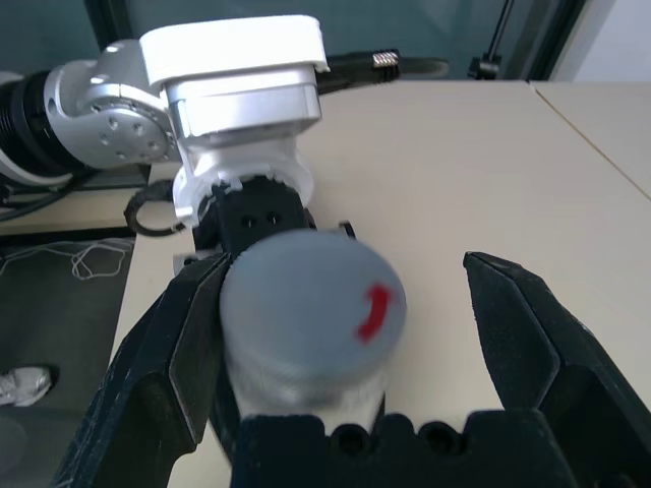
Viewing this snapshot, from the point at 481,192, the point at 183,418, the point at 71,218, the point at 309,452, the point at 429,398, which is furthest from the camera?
the point at 71,218

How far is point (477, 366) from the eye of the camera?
339 mm

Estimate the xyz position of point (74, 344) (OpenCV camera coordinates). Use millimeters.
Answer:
(-592, 244, 961)

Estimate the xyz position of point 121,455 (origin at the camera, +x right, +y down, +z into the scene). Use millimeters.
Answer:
(-34, 36, 67)

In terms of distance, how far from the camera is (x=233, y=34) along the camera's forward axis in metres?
0.143

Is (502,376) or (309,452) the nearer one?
(309,452)

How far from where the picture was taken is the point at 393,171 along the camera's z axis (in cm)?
54.0

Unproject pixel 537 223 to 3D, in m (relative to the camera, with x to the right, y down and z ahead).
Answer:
(0.264, -0.025, 0.479)

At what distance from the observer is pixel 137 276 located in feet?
1.180

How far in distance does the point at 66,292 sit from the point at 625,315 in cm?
118.5

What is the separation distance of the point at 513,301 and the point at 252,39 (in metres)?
0.123

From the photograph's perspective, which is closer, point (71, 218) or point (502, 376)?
point (502, 376)

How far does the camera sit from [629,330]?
37.4cm

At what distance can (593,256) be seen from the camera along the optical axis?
443 millimetres

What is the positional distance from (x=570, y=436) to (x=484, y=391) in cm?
27.1

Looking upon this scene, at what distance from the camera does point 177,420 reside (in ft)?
0.267

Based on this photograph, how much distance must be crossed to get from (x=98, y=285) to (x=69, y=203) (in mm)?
244

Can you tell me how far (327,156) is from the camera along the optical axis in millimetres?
559

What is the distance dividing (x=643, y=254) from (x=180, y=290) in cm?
53.5

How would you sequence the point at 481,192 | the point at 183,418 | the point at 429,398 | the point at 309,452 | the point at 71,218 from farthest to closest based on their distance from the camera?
the point at 71,218 > the point at 481,192 > the point at 429,398 > the point at 183,418 > the point at 309,452

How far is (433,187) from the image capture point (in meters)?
0.520

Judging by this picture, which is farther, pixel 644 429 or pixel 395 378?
pixel 395 378

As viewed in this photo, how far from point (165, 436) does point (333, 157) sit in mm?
505
